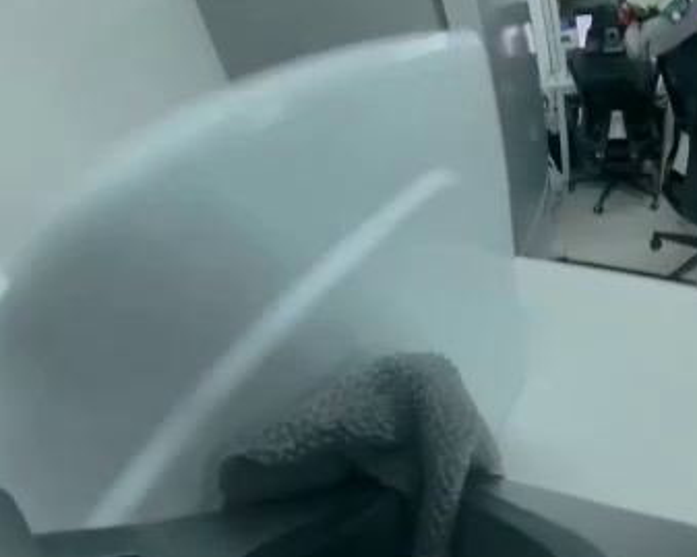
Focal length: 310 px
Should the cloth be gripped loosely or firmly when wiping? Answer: Firmly
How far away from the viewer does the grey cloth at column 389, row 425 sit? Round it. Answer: approximately 4 inches
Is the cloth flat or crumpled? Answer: Crumpled
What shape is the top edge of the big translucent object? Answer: A smooth curve
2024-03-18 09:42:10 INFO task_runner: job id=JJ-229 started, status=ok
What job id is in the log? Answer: JJ-229
